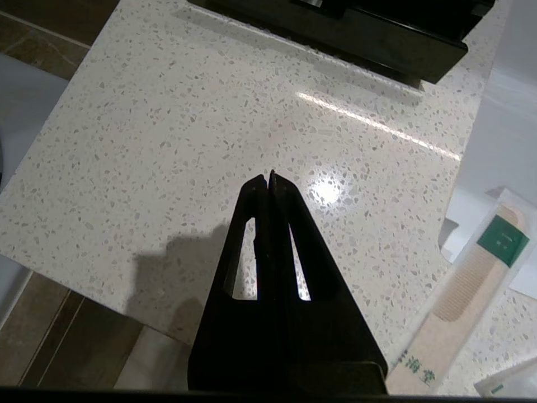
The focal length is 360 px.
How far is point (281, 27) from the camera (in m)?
0.306
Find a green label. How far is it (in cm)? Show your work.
Position in the image: (502, 239)
Opposite edges: (486, 228), (520, 252)
Size in the image = √((520 − 486)² + (252 − 228)²) = 42 px
True size ≈ 2.9 cm
Distance = focal length × true size ÷ size in the image = 360 × 2.9 ÷ 42 = 24.9 cm
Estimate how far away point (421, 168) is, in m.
0.277
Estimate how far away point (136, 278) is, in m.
0.261
